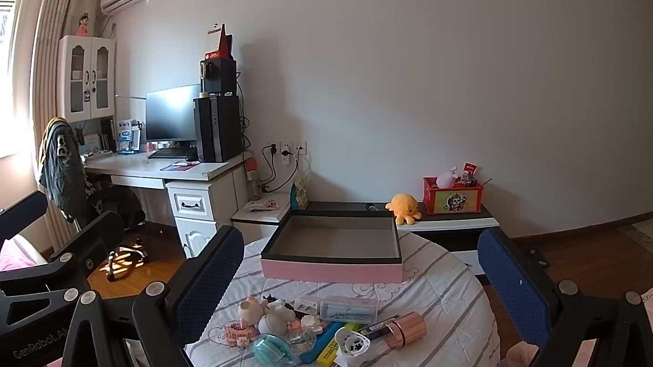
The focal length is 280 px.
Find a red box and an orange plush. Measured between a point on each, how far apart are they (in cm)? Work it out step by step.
Red box: pixel (453, 195), depth: about 153.2 cm
Orange plush: pixel (405, 207), depth: about 146.8 cm
Offset across the image: about 29.5 cm
Depth offset = 153.2 - 146.8 = 6.4 cm
Total distance = sqrt(offset across the image^2 + depth offset^2) = sqrt(29.5^2 + 6.4^2) = 30.2 cm
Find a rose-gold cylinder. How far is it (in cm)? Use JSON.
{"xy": [405, 329], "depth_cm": 34.2}
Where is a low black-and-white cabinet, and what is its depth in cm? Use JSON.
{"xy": [437, 220], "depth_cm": 148.0}
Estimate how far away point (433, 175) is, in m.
1.731
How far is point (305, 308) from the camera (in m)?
0.400
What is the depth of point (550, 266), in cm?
146.6
